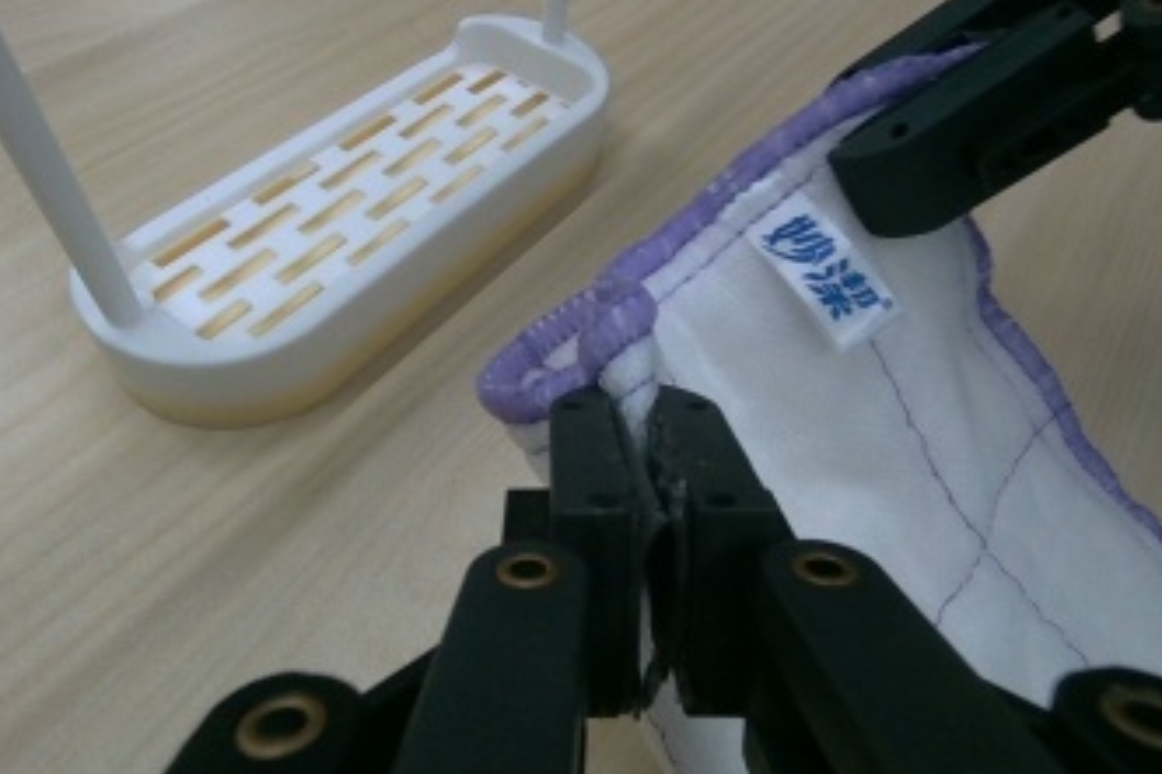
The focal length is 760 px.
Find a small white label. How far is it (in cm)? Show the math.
Pixel: (827, 271)
Edge pixels: (775, 207), (874, 330)
Size in the image = √((874 − 775)² + (330 − 207)²) = 158 px
Actual size ≈ 2.3 cm
Distance from the camera = focal length × actual size / size in the image = 760 × 2.3 / 158 = 11.1 cm
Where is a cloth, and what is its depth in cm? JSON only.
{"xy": [929, 464], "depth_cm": 12.2}
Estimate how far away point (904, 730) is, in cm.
5.0
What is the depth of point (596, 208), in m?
0.235
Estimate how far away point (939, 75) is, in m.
0.121
